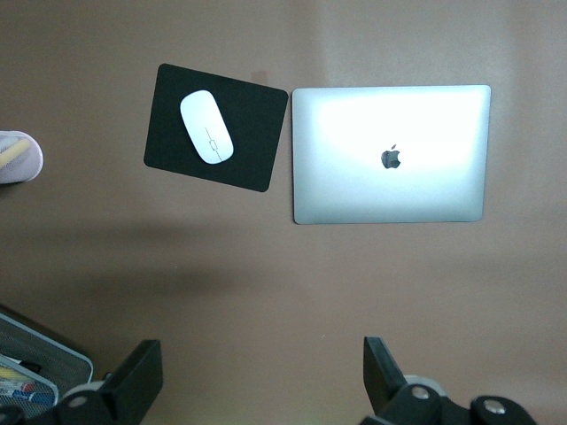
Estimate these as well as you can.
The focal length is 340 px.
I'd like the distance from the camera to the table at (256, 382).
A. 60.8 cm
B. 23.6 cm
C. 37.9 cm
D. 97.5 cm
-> A
